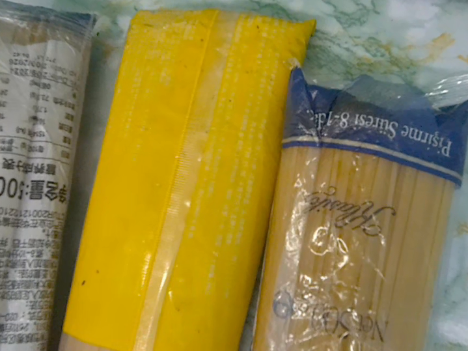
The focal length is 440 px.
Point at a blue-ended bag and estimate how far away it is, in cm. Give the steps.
Pixel: (355, 271)
Edge pixels: (255, 315), (423, 345)
Apparent span = sqrt((423 - 255)**2 + (345 - 315)**2) = 171 px
Actual span ~ 6.2 cm
Distance = focal length * actual span / apparent span = 440 * 6.2 / 171 = 16.0 cm
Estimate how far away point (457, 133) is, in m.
0.168
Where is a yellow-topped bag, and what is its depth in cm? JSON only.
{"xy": [194, 203], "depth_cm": 17.4}
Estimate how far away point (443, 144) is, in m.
0.166
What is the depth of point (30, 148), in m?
0.188
